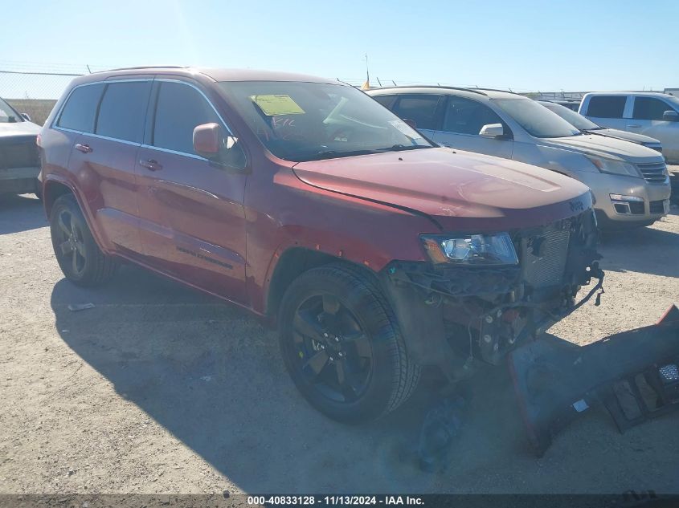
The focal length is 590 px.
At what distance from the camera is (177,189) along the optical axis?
3.87 metres

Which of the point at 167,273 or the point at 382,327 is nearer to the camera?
the point at 382,327

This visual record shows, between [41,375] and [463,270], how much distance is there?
9.35 feet

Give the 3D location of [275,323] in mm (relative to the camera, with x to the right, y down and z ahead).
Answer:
(-392, 426, 3582)

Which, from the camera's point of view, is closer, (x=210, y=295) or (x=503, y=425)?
(x=503, y=425)

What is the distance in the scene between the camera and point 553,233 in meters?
3.18

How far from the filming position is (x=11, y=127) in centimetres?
902

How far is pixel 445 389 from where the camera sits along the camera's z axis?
129 inches

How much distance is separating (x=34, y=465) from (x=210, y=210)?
1.68m

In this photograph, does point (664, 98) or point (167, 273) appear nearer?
point (167, 273)

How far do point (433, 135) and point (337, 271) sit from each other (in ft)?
17.2

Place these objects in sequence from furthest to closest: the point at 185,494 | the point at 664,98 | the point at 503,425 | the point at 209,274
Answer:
the point at 664,98, the point at 209,274, the point at 503,425, the point at 185,494

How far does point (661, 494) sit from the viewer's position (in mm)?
2711

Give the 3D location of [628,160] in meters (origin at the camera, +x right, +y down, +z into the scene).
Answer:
(3.49, -1.13, 7.09)

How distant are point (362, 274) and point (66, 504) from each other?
69.1 inches

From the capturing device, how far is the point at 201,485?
281 centimetres

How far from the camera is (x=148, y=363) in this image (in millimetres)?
4008

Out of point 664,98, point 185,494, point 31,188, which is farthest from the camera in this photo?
point 664,98

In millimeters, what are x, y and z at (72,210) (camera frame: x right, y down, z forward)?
(-2328, -379, 5129)

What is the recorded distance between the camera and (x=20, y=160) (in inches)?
345

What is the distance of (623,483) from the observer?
110 inches

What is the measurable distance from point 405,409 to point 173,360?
65.7 inches

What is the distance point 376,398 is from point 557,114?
23.0 ft
